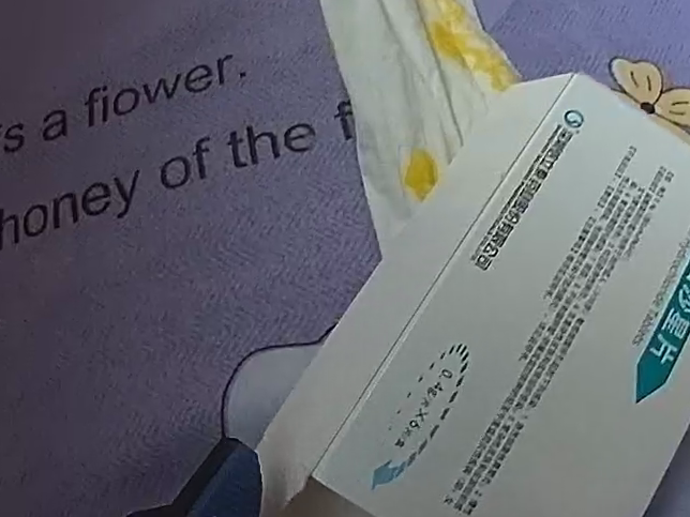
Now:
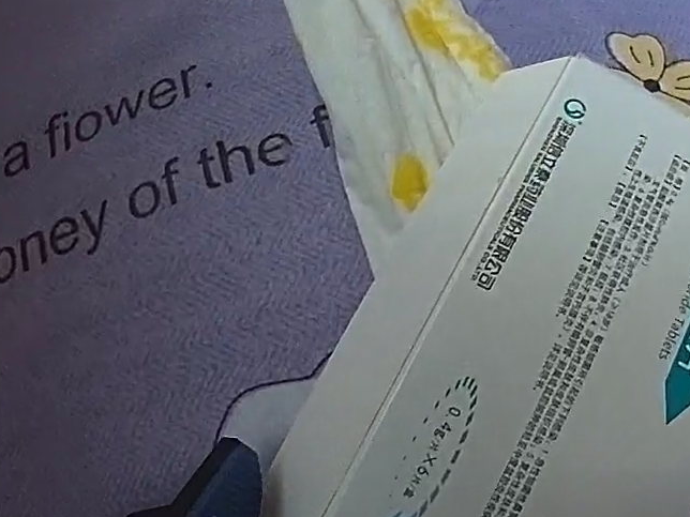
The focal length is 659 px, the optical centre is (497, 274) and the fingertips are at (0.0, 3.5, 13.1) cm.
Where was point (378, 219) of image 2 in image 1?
[390, 207]
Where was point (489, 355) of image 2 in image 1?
[481, 327]
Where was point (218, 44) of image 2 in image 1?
[252, 38]
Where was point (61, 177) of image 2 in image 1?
[97, 146]
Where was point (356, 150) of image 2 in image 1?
[375, 144]
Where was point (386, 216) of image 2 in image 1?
[397, 204]
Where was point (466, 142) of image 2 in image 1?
[474, 143]
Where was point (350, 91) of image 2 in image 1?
[374, 91]
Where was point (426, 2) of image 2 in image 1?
[448, 17]
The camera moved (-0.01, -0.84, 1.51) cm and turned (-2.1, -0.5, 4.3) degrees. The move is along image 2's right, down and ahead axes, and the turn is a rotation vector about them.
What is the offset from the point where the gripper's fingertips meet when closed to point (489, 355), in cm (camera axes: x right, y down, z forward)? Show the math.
Same point in image 1: (481, 327)
Lens distortion: small
With the camera's turn undone = (481, 327) rotated by (2.1, 0.5, -4.3) degrees = (490, 304)
Parallax in y = 304 - 355 = -51 px
Pixels from centre = 304 - 274 = 30 px
Depth = (focal length · move down - pixels from centre · move ahead) / parallax = (659 · (-0.84) - 30 · 1.51) / (-51) = (-553.56 - 45.3) / (-51) = -598.86 / (-51) = 11.7 cm
Right of the camera = (x - centre x) · depth / focal length = (489 - 497) · 11.7 / 659 = -0.1 cm
Down from the camera = (y - centre y) · depth / focal length = (355 - 274) · 11.7 / 659 = 1.4 cm
From the fingertips = (right, down, depth) - fingertips = (-0.1, 1.4, 11.7) - (0.0, 3.5, 13.1) = (-0.1, -2.1, -1.4) cm
Between the fingers? no
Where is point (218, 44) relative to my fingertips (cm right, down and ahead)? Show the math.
Same point in image 1: (252, 38)
Lens distortion: too large to triangulate
Depth ≈ 16.7 cm
Right of the camera ≈ -7.9 cm
Down from the camera ≈ -6.5 cm
From the fingertips = (right, down, depth) - fingertips = (-7.9, -6.5, 16.7) - (0.0, 3.5, 13.1) = (-7.9, -10.0, 3.6) cm
Between the fingers? no
